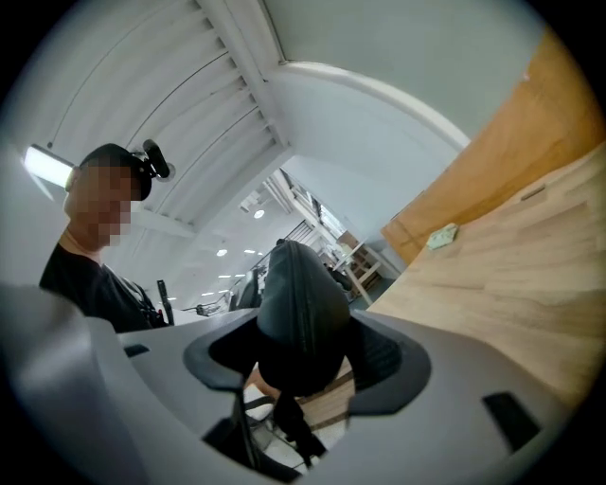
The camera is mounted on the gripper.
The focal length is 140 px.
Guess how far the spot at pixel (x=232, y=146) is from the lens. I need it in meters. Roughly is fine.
1.5
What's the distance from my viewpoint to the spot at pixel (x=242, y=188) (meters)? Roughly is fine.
1.8
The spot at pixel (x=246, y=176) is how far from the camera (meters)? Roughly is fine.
1.8
